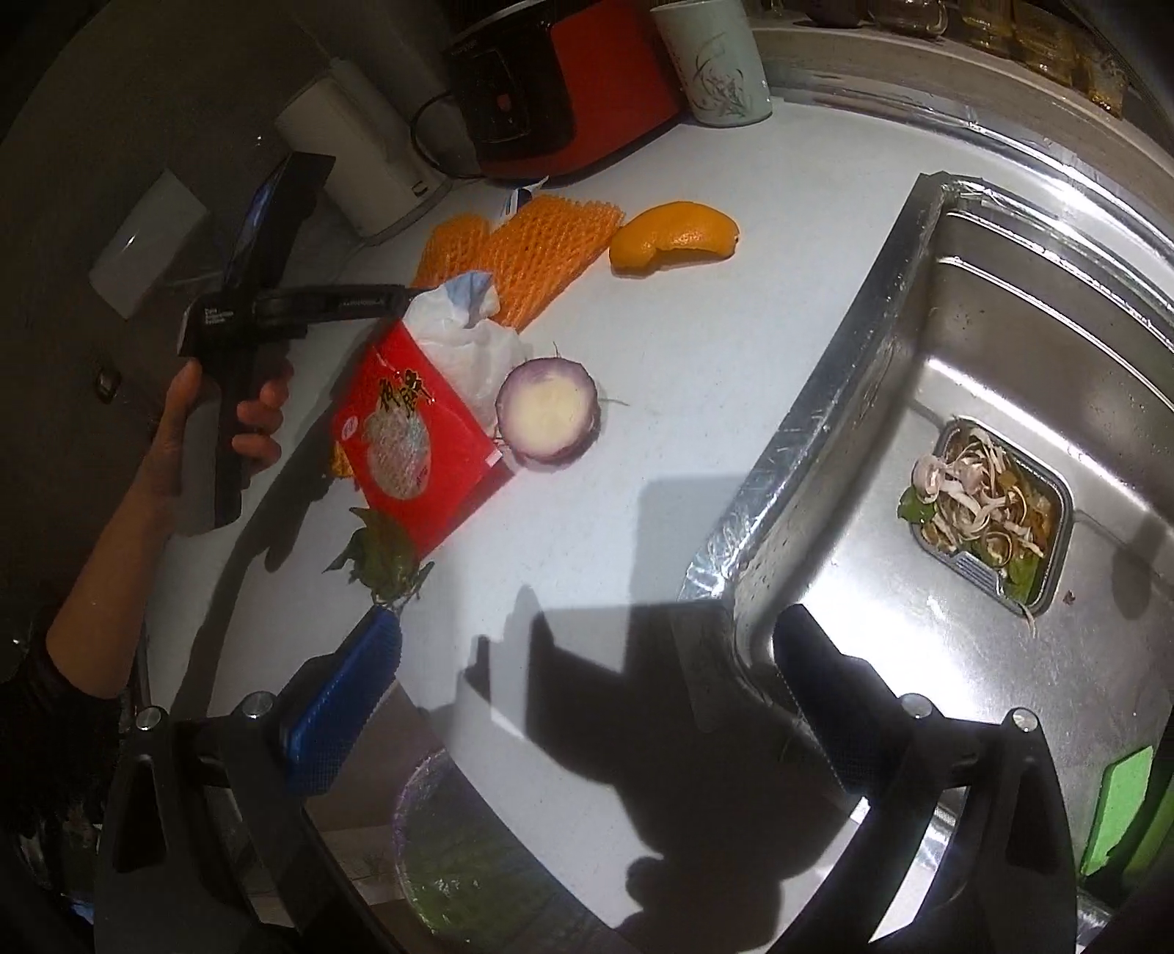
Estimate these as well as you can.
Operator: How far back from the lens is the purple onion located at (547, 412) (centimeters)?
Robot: It's 19.9 centimeters away.
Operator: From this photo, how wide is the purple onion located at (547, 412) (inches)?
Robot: I'd estimate 1.8 inches.
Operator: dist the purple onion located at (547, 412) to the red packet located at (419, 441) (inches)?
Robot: My estimate is 2.9 inches.
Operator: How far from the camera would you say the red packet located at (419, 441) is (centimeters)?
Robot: I'd say 22.2 centimeters.
